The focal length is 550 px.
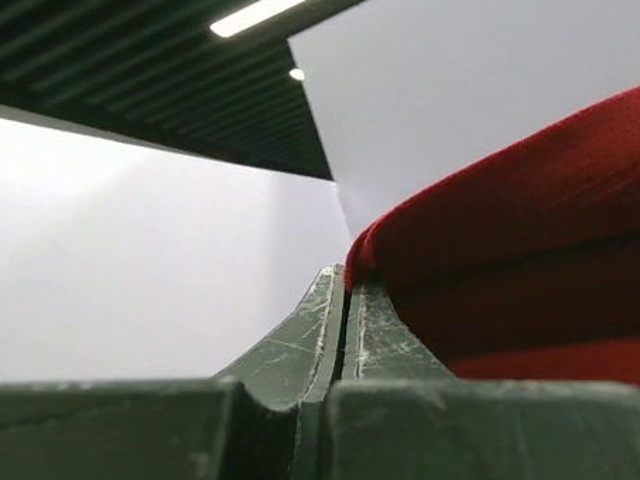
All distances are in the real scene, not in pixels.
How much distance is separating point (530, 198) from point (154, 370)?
2.256 ft

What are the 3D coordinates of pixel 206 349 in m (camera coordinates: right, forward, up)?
(-0.162, 0.828, -0.158)

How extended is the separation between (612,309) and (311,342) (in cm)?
8.2

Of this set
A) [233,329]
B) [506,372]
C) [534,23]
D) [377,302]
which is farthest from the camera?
[534,23]

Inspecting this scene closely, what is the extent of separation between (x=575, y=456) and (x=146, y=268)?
78.5cm

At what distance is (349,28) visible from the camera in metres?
1.23

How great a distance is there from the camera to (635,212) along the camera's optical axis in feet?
0.38

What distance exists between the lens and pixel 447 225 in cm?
12.9

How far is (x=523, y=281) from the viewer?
0.14m

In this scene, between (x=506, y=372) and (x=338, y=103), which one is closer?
(x=506, y=372)

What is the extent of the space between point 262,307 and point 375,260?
0.84 meters

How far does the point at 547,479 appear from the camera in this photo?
0.03 meters

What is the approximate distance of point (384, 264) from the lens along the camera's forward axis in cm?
13.7

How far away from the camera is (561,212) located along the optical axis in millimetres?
120

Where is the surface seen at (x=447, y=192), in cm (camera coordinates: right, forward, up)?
(3.0, 12.7, 1.1)

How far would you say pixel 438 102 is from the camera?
1139mm

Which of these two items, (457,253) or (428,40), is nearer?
(457,253)
